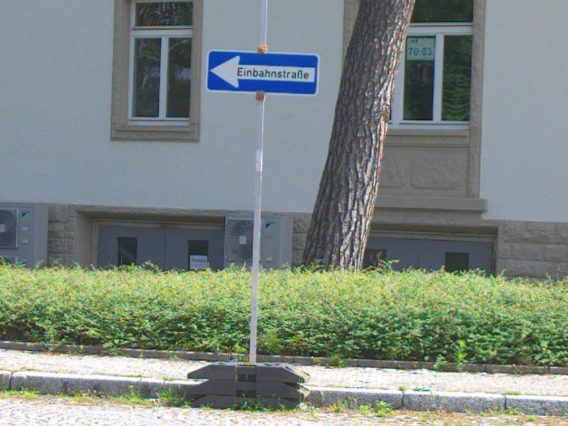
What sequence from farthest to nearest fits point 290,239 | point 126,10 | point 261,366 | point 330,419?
point 126,10, point 290,239, point 261,366, point 330,419

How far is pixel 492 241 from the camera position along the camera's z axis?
30889 mm

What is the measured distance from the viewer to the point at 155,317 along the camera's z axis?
1824 centimetres

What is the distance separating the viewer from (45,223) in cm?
3371

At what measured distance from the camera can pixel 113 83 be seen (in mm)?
33723

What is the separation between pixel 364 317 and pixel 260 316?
2.73 feet

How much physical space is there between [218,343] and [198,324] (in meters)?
0.24

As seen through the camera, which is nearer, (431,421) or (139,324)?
(431,421)

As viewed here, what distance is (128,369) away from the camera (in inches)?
671

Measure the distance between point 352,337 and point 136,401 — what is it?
236 centimetres

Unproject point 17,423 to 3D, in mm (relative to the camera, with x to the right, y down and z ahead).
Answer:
(-1654, 1296, 14002)

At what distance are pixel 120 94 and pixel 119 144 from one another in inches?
29.2

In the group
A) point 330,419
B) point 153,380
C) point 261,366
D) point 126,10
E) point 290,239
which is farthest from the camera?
point 126,10

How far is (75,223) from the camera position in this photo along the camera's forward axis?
34.0 m

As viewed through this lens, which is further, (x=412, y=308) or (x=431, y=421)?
(x=412, y=308)

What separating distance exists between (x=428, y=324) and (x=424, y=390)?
5.73 feet

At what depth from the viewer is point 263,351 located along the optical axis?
58.9ft

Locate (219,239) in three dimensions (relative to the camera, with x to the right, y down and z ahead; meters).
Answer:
(-0.94, 0.39, 33.15)

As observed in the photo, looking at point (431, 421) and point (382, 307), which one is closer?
point (431, 421)

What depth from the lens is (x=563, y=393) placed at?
1664 centimetres

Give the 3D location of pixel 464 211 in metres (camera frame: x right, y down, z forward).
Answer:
(2.43, -0.02, 30.73)

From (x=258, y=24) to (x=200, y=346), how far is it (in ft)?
48.8

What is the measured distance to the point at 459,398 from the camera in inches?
634
